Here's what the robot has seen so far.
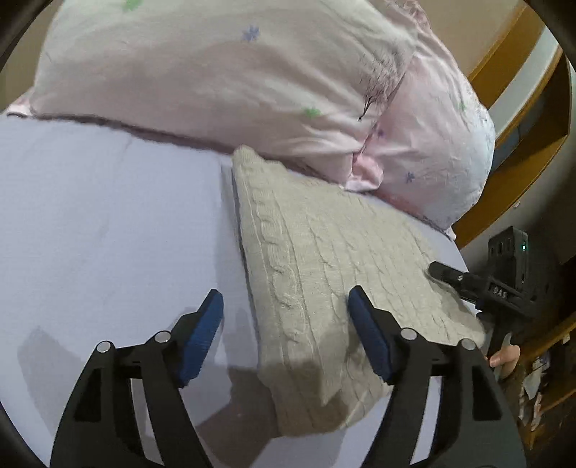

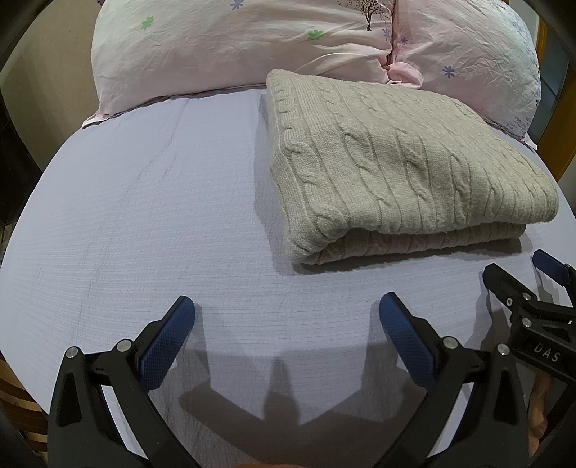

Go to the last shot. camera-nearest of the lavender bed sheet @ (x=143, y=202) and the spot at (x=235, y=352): The spot at (x=235, y=352)
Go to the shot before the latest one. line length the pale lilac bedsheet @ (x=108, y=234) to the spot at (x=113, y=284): 3.8 centimeters
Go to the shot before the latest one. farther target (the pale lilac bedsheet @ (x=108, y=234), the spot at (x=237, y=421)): The pale lilac bedsheet @ (x=108, y=234)
